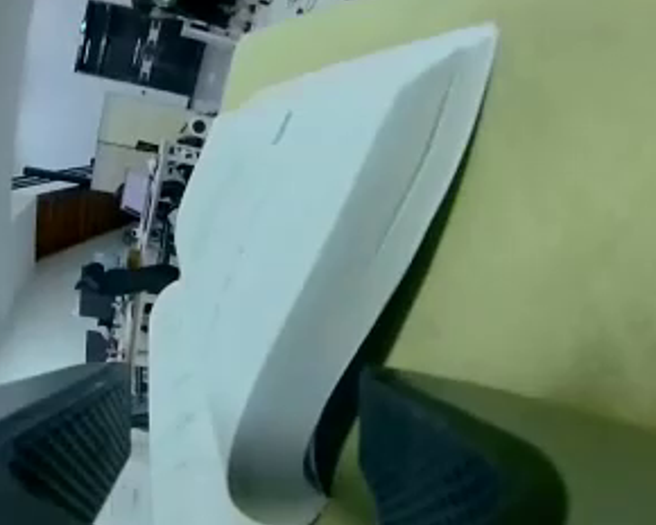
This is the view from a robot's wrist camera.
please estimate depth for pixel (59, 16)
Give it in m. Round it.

5.16 m

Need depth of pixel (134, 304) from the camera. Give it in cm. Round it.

251 cm

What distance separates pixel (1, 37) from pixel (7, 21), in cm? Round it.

19 cm

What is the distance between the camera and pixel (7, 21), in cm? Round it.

189 cm

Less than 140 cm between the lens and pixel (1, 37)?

no

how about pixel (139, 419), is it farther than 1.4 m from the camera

yes

